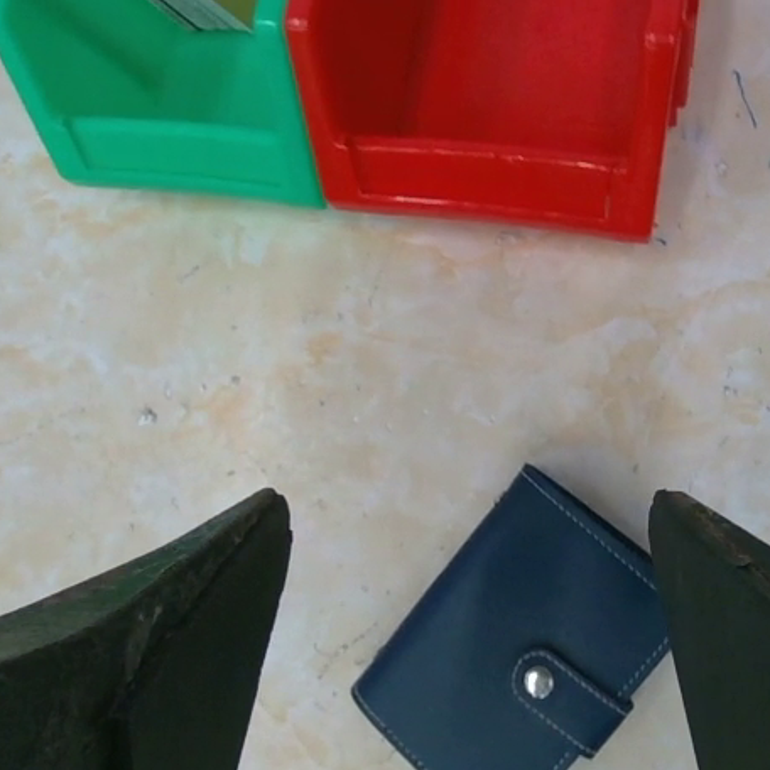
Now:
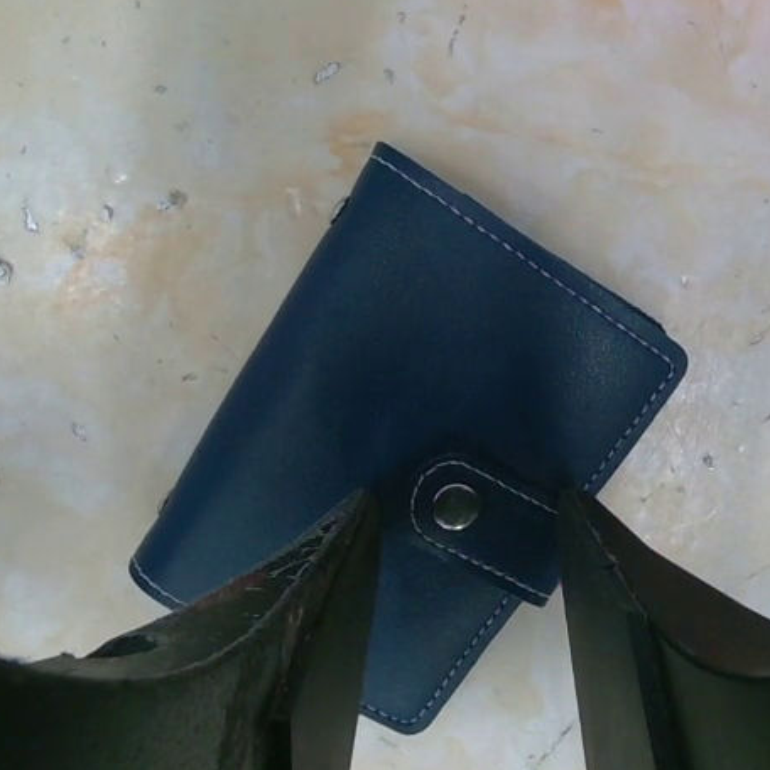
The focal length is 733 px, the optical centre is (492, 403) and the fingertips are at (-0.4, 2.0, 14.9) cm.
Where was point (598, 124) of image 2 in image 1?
[443, 335]
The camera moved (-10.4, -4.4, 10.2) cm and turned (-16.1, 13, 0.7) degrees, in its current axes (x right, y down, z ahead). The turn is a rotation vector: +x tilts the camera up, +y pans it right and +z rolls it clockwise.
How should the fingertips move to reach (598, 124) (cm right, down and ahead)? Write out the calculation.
Same point in image 1: (443, 335)
Lens distortion: small
With the camera's turn undone = (443, 335) rotated by (16.1, -13, -0.7) degrees = (257, 108)
Parallax in x = 257 − 598 = -341 px
Pixels from centre = 257 − 492 = -235 px
Depth = (focal length × move right − pixels from centre × move ahead) / parallax = (733 × (-10.4) − (-235) × 10.2) / (-341) = (-7623.2 − (-2397)) / (-341) = -5226.2 / (-341) = 15.3 cm
Right of the camera = (x − centre x) × depth / focal length = (598 − 492) × 15.3 / 733 = 2.2 cm
Down from the camera = (y − centre y) × depth / focal length = (124 − 403) × 15.3 / 733 = -5.8 cm
Offset = (right, down, depth) − fingertips = (2.2, -5.8, 15.3) − (-0.4, 2.0, 14.9) = (2.6, -7.8, 0.4) cm
Is that point where the fingertips would close? no
